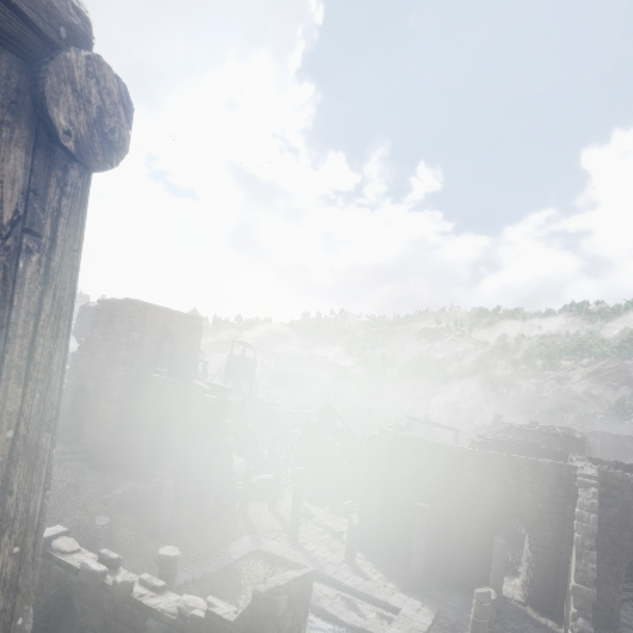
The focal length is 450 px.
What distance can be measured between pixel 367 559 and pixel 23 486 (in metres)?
26.2

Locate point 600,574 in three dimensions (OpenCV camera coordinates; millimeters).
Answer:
(12759, 11776, 21115)

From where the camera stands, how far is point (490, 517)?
23.5m

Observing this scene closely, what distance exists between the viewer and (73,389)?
29.1 m

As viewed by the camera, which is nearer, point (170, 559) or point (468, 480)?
point (170, 559)

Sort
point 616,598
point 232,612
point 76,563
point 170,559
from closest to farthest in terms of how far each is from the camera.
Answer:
1. point 232,612
2. point 76,563
3. point 170,559
4. point 616,598

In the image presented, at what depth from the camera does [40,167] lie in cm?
163

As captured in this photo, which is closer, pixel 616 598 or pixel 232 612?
pixel 232 612

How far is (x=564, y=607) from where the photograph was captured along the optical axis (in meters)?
20.2

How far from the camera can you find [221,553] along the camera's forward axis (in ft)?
68.7

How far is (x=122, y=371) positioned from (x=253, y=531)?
40.4 ft

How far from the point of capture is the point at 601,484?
70.7ft

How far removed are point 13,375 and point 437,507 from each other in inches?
1037

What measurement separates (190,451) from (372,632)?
44.2ft

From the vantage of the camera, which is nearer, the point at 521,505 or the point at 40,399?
the point at 40,399

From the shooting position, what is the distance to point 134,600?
26.9 feet

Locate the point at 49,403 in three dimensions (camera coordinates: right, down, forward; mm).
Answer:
(-1041, 341, 1661)

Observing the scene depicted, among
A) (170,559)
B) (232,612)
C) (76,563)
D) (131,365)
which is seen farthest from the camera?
(131,365)

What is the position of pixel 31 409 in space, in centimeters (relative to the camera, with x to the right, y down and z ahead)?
(-107, 35, 160)

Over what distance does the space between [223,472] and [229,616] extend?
21549 mm

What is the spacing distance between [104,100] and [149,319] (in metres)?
28.6

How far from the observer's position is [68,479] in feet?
72.7

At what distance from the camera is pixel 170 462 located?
974 inches
